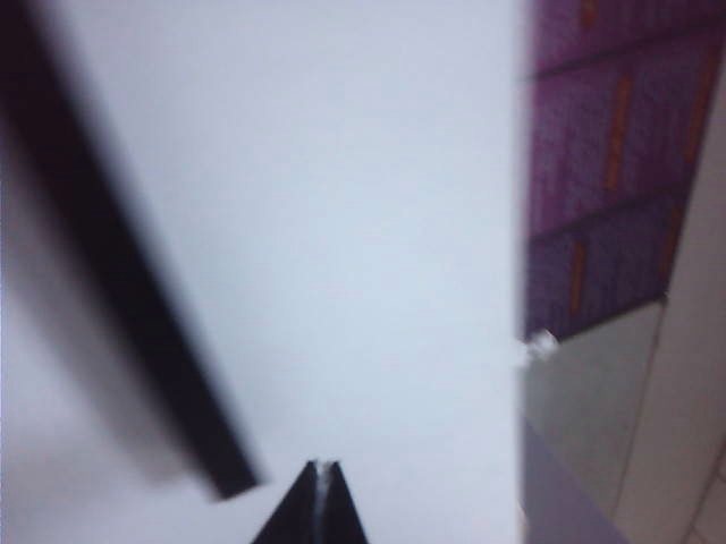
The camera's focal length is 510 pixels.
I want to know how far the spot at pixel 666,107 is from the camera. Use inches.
48.8 inches.
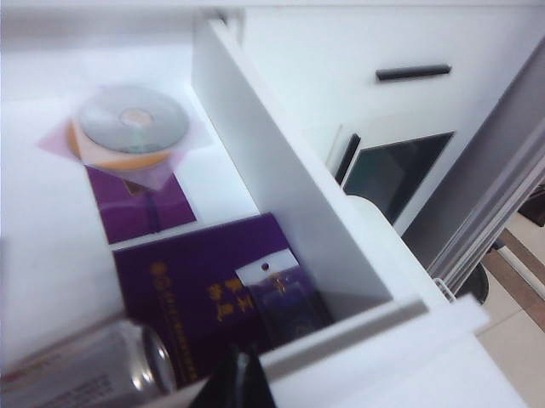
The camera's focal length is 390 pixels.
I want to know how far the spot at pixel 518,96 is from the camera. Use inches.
31.1 inches.
